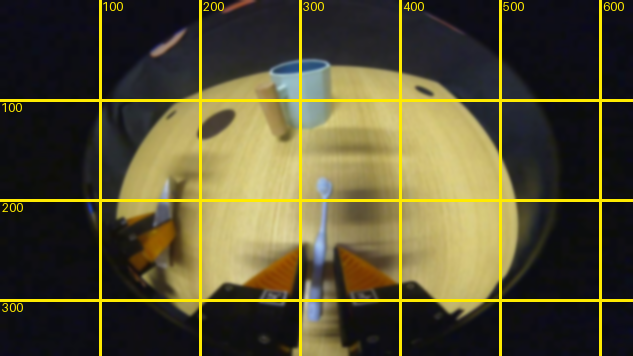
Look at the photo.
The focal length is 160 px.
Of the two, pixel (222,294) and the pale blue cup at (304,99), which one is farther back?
the pale blue cup at (304,99)
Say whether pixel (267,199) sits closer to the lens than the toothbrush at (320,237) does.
no
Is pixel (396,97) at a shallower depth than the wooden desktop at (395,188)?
no
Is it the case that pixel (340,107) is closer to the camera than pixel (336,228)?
no
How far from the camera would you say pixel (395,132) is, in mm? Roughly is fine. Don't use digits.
two hundred twenty-four millimetres
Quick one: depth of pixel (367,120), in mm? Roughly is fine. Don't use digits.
two hundred thirty-six millimetres
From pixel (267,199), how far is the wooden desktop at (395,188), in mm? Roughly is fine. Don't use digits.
one hundred fifty-four millimetres
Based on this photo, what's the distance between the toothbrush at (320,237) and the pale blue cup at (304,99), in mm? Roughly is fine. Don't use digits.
one hundred ninety-three millimetres
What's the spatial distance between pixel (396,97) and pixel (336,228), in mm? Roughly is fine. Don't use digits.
three hundred forty-five millimetres
